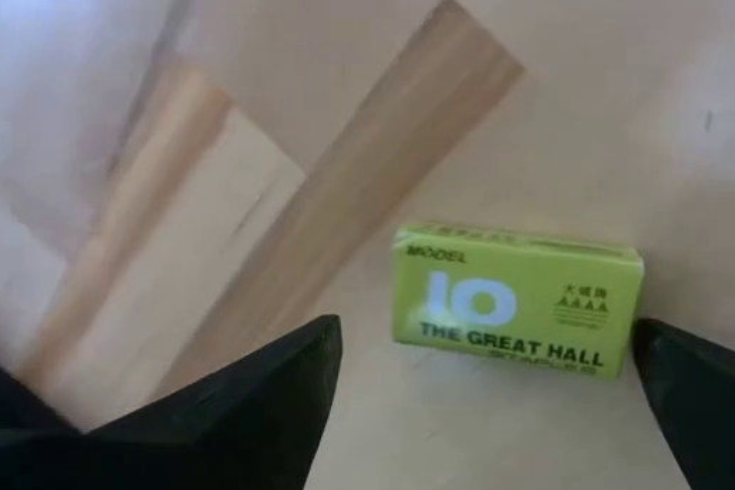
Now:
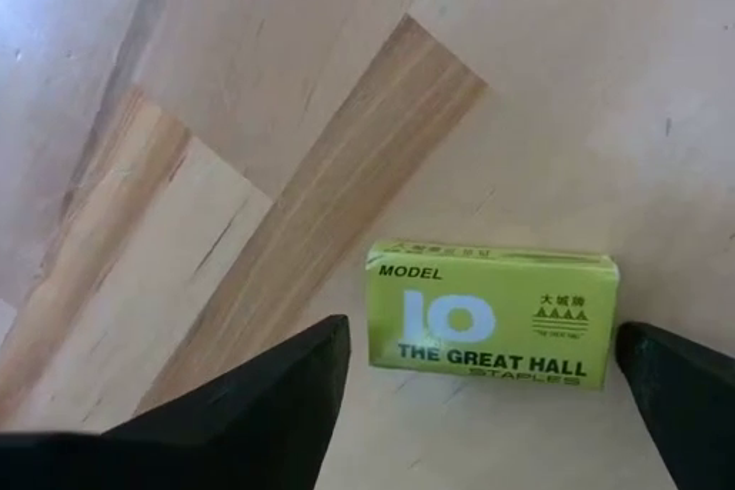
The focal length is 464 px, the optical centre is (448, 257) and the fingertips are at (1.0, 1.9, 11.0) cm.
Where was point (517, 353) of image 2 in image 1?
[536, 339]
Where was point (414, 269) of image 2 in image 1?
[441, 251]
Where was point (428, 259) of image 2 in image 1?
[455, 242]
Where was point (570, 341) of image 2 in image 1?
[589, 331]
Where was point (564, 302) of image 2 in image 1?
[586, 293]
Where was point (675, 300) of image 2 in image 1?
[701, 296]
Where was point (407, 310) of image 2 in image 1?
[431, 291]
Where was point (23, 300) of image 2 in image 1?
[73, 256]
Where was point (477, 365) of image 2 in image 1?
[496, 347]
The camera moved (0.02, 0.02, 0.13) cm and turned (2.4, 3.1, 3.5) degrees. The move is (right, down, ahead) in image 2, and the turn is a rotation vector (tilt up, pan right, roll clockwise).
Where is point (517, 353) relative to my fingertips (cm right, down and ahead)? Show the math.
Same point in image 1: (536, 339)
Lens distortion: small
Corrected for the turn = (536, 339) rotated by (-2.4, -3.1, -3.5) degrees = (516, 354)
Parallax in x = 516 − 517 = -1 px, too small to triangulate
Depth by eye ≈ 9.4 cm
Right of the camera = (x − centre x) × depth / focal length = (517 − 448) × 9.4 / 464 = 1.4 cm
Down from the camera = (y − centre y) × depth / focal length = (353 − 257) × 9.4 / 464 = 1.9 cm
Offset = (right, down, depth) − fingertips = (1.4, 1.9, 9.4) − (1.0, 1.9, 11.0) = (0.4, 0.0, -1.6) cm
If I closed now, would that point be between the fingertips? yes
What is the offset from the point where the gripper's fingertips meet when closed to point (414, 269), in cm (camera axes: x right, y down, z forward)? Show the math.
Same point in image 1: (441, 251)
Lens distortion: small
Corrected for the turn = (441, 251) rotated by (-2.4, -3.1, -3.5) degrees = (416, 272)
Parallax in y = 272 − 269 = 3 px, too small to triangulate
Depth by eye ≈ 9.4 cm
Right of the camera = (x − centre x) × depth / focal length = (414 − 448) × 9.4 / 464 = -0.7 cm
Down from the camera = (y − centre y) × depth / focal length = (269 − 257) × 9.4 / 464 = 0.2 cm
Offset = (right, down, depth) − fingertips = (-0.7, 0.2, 9.4) − (1.0, 1.9, 11.0) = (-1.7, -1.7, -1.6) cm
If I closed now, would that point be between the fingertips? no
